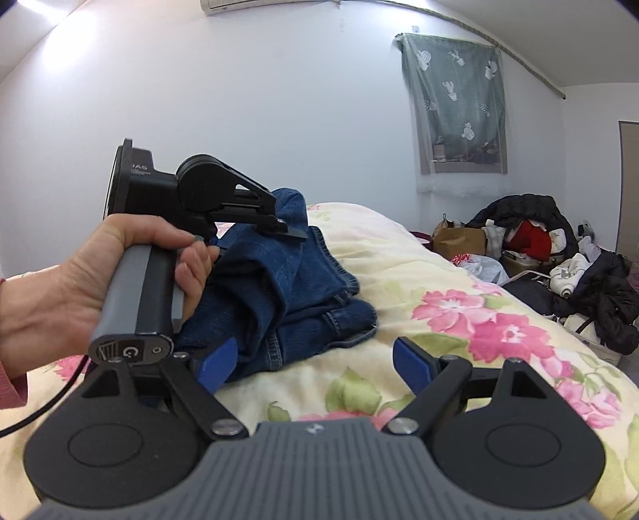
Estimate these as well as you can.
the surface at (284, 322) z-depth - 24.2 cm.
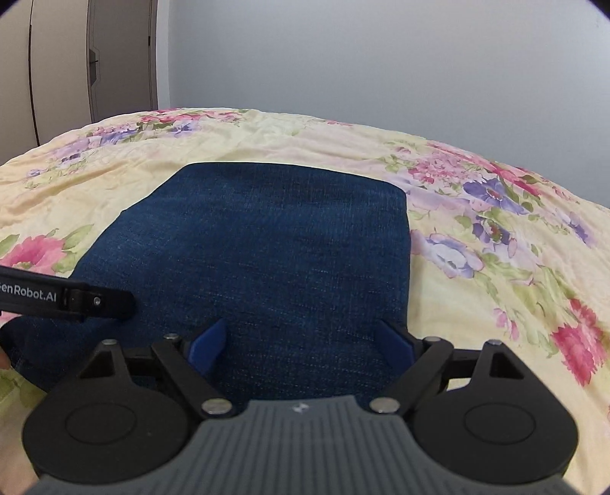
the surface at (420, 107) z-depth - 140.1 cm.
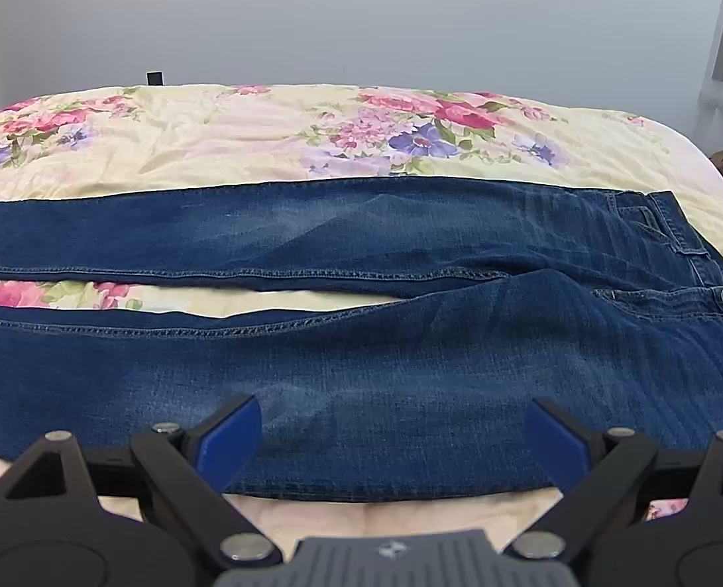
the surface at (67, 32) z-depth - 191.9 cm.
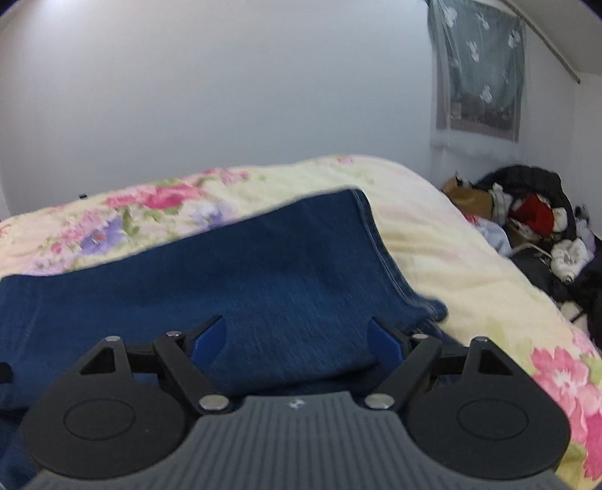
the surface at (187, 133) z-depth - 149.9 cm.
